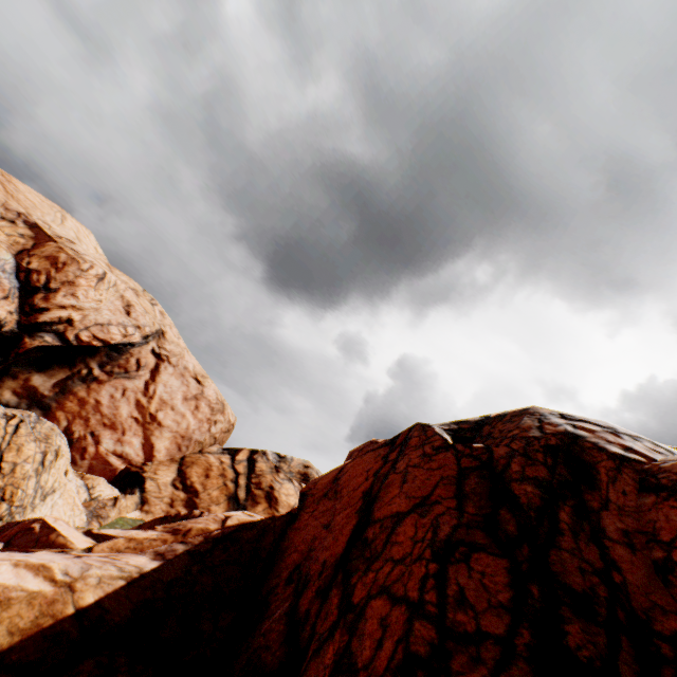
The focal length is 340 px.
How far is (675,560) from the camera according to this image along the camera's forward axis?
664cm

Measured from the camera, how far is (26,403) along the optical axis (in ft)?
98.4

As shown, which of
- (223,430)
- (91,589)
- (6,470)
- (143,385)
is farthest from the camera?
(223,430)

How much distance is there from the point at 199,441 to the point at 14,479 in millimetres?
20102

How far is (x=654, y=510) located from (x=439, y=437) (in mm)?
5404

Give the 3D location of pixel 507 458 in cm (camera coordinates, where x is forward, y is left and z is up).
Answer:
(945, -471, -335)

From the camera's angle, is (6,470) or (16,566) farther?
(6,470)

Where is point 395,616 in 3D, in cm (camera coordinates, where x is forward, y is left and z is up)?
(654, -109, -536)

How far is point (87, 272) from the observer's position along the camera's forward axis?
32.4 metres

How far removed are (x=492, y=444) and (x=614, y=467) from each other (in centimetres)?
292

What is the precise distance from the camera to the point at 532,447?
9.70 m

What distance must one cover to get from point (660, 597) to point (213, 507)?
33351 mm

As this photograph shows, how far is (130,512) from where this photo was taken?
2855 centimetres

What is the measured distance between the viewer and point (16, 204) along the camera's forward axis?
34.6 metres

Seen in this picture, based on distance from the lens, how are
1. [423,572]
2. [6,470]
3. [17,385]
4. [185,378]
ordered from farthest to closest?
[185,378], [17,385], [6,470], [423,572]

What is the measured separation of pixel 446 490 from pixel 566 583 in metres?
2.96

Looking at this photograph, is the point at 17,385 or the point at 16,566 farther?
the point at 17,385

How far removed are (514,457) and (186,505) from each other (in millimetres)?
31972

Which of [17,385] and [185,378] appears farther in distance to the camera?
[185,378]

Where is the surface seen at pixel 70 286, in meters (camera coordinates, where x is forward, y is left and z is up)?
(30.91, 24.48, 4.78)

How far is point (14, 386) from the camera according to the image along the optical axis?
29.6 meters

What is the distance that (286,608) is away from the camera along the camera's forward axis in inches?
372

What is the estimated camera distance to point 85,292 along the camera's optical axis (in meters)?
31.9
